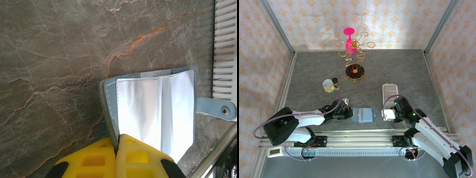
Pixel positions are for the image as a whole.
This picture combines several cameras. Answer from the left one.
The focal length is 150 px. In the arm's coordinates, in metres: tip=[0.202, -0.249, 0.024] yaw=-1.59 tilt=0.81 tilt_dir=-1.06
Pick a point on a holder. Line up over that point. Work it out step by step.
Holder: at (224, 44)
Going straight down, the gripper lands at: (104, 136)
Gap right in the picture ~ 0.206 m
Gap up in the picture ~ 0.088 m
Picture right, in the arm's axes = (cos(yaw), sin(yaw)) = (cos(-1.59), sin(-1.59)) = (-0.019, -1.000)
Picture up, in the arm's axes = (-sin(yaw), cos(yaw)) = (1.000, -0.019)
Move = gap right * picture right + gap up * picture up = 0.206 * (-0.019, -1.000) + 0.088 * (1.000, -0.019) = (0.084, -0.208) m
Target = tip + move = (0.202, -0.249) + (0.084, -0.208) = (0.286, -0.457) m
Length of the move = sqrt(0.084**2 + (-0.208)**2) = 0.224 m
Already lined up (within 0.02 m)? 0.224 >= 0.02, so no
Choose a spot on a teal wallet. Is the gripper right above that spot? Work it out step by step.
Teal wallet: at (148, 111)
Going straight down, the gripper lands at: (104, 136)
Gap right in the picture ~ 0.040 m
Gap up in the picture ~ 0.014 m
Picture right, in the arm's axes = (cos(yaw), sin(yaw)) = (cos(-1.59), sin(-1.59)) = (-0.019, -1.000)
Picture up, in the arm's axes = (-sin(yaw), cos(yaw)) = (1.000, -0.019)
Move = gap right * picture right + gap up * picture up = 0.040 * (-0.019, -1.000) + 0.014 * (1.000, -0.019) = (0.013, -0.040) m
Target = tip + move = (0.202, -0.249) + (0.013, -0.040) = (0.215, -0.289) m
Length of the move = sqrt(0.013**2 + (-0.040)**2) = 0.042 m
Lined up (within 0.02 m)? 0.042 >= 0.02, so no
